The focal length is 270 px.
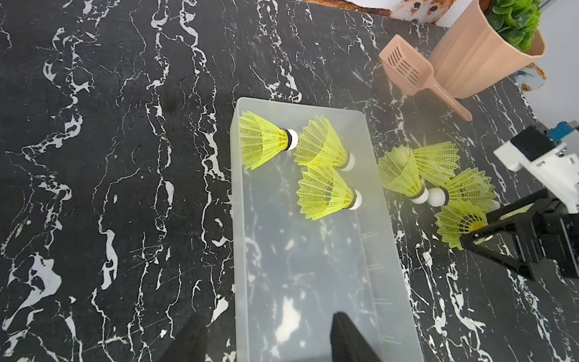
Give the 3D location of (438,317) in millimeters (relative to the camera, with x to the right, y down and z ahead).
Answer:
(186, 160, 355)

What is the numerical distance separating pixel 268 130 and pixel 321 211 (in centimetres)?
10.5

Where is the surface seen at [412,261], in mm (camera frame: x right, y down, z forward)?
(161, 100, 371)

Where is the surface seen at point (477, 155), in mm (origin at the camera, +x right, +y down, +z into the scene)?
(332, -43, 502)

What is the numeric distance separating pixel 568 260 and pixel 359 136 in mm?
236

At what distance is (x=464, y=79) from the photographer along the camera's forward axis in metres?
0.488

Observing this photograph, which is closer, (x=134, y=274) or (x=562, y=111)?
(x=134, y=274)

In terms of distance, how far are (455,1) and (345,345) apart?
0.768 meters

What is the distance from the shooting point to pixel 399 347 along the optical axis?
28.9cm

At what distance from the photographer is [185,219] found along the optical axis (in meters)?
0.287

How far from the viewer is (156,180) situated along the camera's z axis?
0.950ft

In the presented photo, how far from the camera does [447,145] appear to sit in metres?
0.406

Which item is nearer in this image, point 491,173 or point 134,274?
point 134,274

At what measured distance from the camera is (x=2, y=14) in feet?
0.954

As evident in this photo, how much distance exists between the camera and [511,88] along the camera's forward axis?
63.6 centimetres

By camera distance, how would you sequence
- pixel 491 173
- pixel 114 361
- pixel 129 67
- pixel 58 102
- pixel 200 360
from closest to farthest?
pixel 200 360
pixel 114 361
pixel 58 102
pixel 129 67
pixel 491 173

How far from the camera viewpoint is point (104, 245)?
0.251m

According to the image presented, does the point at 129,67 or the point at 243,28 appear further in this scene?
the point at 243,28

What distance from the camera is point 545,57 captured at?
64.3 centimetres

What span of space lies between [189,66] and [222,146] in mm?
122

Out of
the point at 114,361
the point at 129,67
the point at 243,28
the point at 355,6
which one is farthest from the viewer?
the point at 355,6

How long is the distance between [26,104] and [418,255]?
1.646 feet

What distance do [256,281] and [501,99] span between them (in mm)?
634
